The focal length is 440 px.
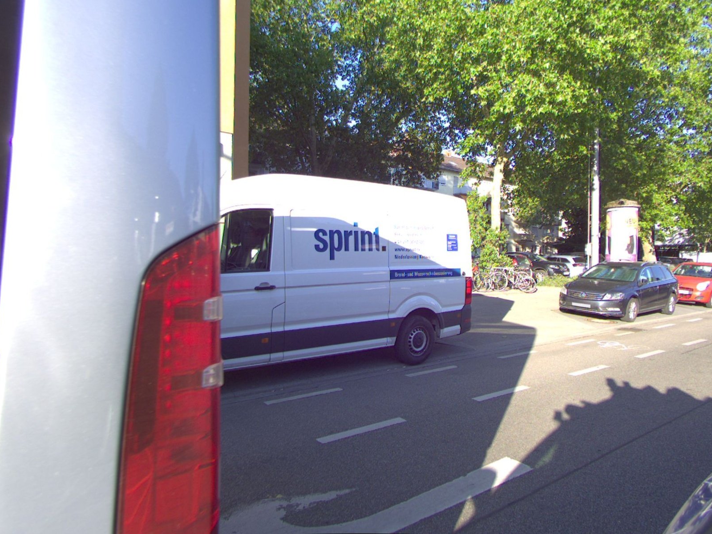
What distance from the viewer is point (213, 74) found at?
104cm

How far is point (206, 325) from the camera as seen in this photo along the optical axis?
4.78 metres

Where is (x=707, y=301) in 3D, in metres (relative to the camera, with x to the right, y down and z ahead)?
(12.43, 1.18, 15.46)

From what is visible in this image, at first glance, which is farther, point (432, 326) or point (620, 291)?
point (620, 291)

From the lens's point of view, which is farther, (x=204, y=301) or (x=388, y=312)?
(x=388, y=312)

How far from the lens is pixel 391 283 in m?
6.16

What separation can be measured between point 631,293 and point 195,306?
10604 millimetres

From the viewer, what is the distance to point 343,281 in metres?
5.68

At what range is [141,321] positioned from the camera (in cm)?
442

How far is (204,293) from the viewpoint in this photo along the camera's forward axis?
187 inches

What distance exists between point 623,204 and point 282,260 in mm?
22449

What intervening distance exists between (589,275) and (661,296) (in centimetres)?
194

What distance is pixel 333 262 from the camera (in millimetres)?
5663

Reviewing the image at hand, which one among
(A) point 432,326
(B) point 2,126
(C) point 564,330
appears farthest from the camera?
(C) point 564,330

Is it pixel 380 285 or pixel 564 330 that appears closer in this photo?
pixel 380 285

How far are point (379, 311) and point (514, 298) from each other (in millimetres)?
9059

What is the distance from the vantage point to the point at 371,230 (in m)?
5.94

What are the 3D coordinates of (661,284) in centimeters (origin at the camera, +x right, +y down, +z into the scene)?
(837, 45, 1198)

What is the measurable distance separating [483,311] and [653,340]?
3.71m

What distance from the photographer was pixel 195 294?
470 cm

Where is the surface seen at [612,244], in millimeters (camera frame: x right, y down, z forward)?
(13248, -1094, 22552)

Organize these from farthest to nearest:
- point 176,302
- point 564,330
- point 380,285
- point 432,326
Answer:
point 564,330, point 432,326, point 380,285, point 176,302

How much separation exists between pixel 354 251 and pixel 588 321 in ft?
25.0
